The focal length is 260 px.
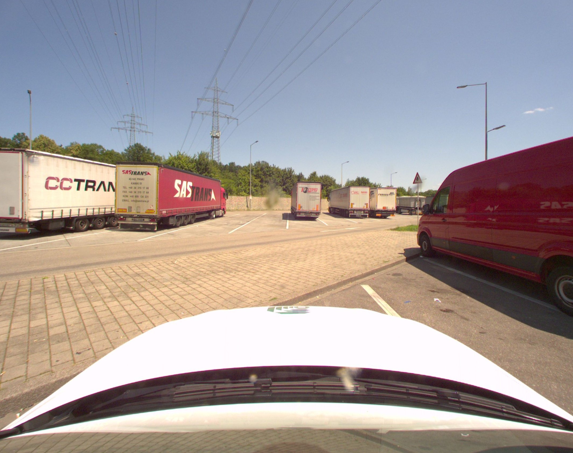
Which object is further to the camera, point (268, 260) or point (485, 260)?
point (268, 260)

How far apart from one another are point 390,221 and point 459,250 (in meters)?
23.2

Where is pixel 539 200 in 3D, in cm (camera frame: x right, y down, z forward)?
(402, -41, 414)

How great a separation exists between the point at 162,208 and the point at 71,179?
4.64m

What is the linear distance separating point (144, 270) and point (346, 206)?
97.7ft

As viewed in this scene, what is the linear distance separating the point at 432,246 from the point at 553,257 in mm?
3513

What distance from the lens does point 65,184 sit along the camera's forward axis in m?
13.2

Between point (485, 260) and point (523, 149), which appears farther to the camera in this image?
point (485, 260)

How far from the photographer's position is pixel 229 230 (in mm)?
17118

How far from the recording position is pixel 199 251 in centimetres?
901

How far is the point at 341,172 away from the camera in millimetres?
67839

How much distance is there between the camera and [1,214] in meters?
11.4

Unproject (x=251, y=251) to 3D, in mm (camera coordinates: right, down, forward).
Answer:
(-1110, 755, 8172)

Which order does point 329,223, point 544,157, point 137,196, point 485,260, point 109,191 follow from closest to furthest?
point 544,157 → point 485,260 → point 137,196 → point 109,191 → point 329,223

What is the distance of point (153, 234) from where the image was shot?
14.6 meters

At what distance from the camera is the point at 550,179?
3.96m

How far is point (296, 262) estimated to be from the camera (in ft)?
22.0

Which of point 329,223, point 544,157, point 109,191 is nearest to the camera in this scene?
point 544,157

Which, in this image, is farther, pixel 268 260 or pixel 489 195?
pixel 268 260

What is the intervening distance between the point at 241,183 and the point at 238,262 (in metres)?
47.0

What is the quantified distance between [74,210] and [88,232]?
55.7 inches

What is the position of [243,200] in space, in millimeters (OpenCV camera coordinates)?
(-7991, -4774, 47988)

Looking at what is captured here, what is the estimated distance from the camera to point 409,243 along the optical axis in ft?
33.7
